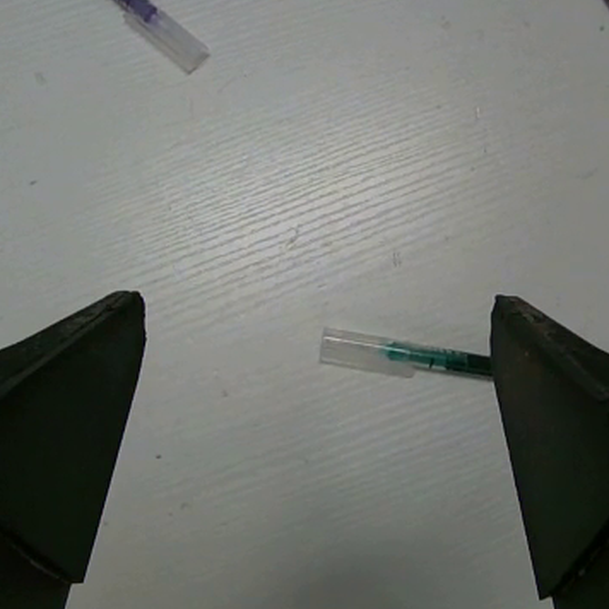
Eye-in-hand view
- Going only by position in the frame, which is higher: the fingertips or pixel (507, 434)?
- The fingertips
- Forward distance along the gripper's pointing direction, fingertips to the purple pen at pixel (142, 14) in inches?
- About 8.2 in
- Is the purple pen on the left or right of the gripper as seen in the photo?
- Left
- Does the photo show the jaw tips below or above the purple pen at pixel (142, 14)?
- Below
